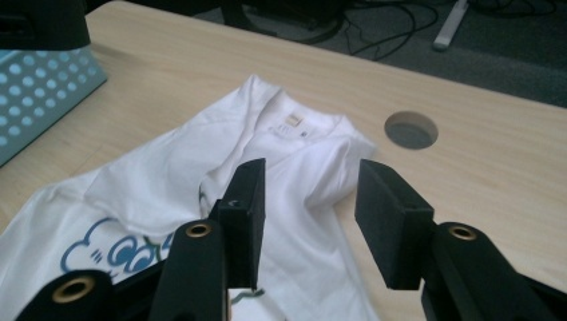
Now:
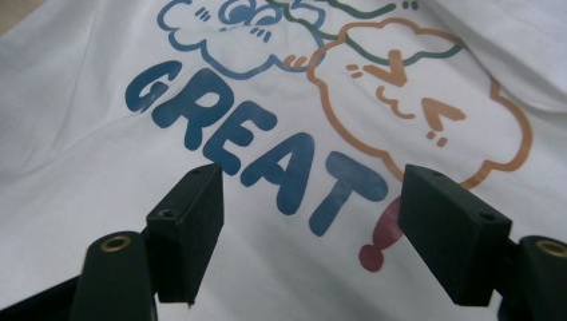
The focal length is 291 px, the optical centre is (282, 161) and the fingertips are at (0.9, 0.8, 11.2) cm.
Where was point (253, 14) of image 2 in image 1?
[133, 255]
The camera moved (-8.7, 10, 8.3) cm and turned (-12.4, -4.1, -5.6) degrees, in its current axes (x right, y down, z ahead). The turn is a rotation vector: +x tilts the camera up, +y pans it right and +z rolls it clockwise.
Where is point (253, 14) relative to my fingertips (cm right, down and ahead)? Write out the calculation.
In image 1: (133, 255)
Lens distortion: small
With the camera's turn undone = (133, 255) rotated by (12.4, 4.1, 5.6) degrees = (159, 174)
Parallax in y = 174 - 14 = 160 px
Pixels from centre = 174 - 161 = 13 px
Depth = (focal length * move down - pixels from centre * move ahead) / parallax = (291 * 10 - 13 * 8.3) / 160 = (2910 - 107.9) / 160 = 2802.1 / 160 = 17.5 cm
Right of the camera ~ -1.8 cm
Down from the camera ~ -9.0 cm
Offset = (right, down, depth) - fingertips = (-1.8, -9.0, 17.5) - (0.9, 0.8, 11.2) = (-2.7, -9.8, 6.3) cm
Would closing now pinch that exact spot? no
